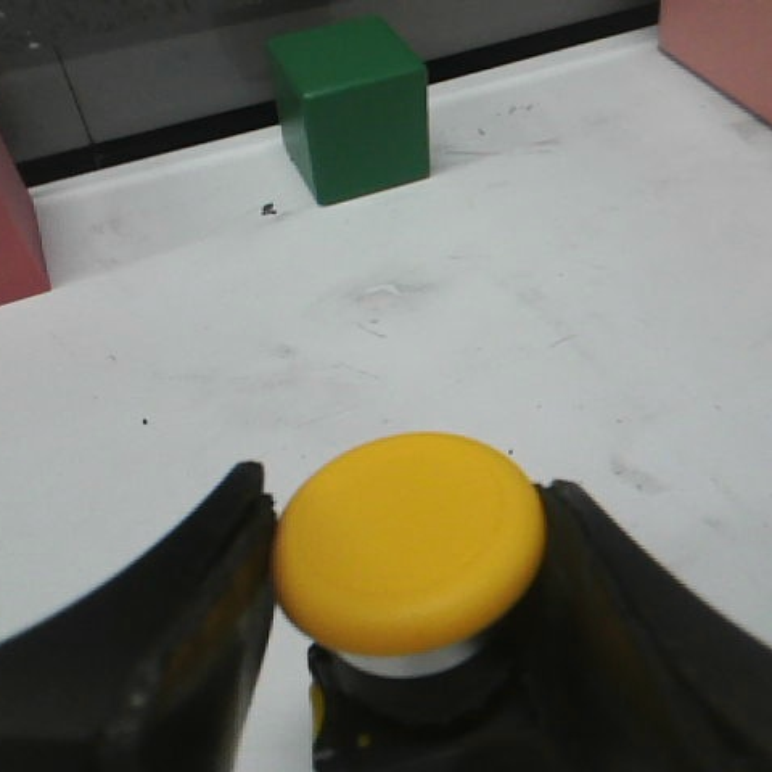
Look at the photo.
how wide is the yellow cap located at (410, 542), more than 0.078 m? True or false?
False
